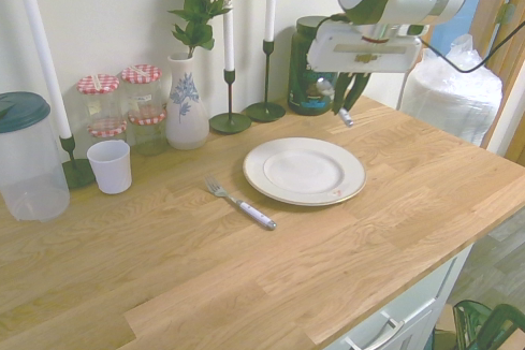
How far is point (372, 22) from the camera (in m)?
0.56
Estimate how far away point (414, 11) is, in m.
0.56
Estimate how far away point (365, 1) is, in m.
0.53
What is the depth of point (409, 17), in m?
0.56
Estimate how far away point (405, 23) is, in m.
0.58
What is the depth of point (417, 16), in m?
0.57
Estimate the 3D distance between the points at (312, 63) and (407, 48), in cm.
17.3
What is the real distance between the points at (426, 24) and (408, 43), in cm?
14.0
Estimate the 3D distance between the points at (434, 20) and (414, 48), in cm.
16.1
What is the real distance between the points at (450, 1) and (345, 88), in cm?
24.6
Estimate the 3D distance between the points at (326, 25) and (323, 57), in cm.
5.2
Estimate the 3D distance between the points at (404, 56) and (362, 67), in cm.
7.8
